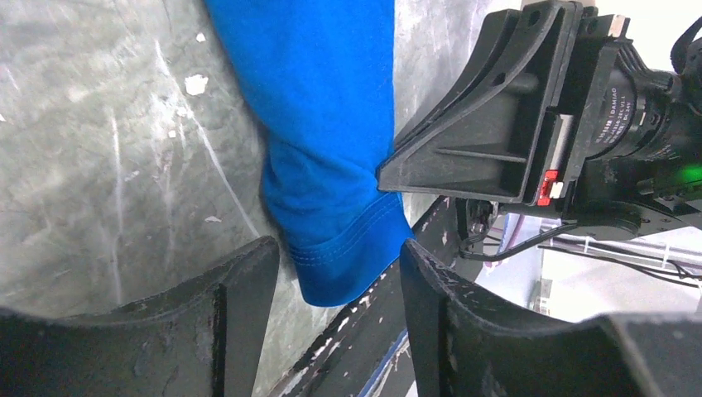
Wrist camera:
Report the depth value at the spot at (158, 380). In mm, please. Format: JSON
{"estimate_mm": 61}
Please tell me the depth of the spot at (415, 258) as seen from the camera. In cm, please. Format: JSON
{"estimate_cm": 11.4}
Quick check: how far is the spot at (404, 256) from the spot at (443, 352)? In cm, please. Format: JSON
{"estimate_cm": 5.5}
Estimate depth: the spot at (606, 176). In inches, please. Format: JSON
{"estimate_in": 11.4}
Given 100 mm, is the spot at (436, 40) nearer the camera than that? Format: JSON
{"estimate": false}
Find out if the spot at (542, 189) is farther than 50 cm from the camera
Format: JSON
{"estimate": false}
